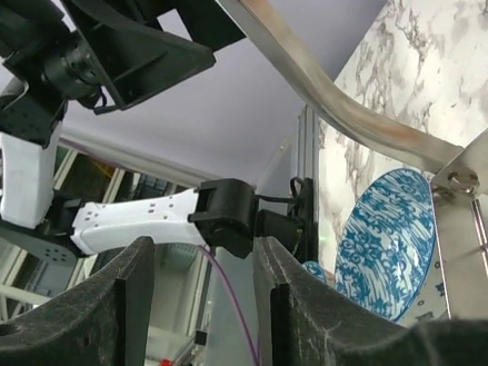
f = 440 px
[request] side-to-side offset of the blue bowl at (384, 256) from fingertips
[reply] Right 13.8 cm
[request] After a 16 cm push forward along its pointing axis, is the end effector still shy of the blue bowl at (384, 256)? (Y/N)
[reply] N
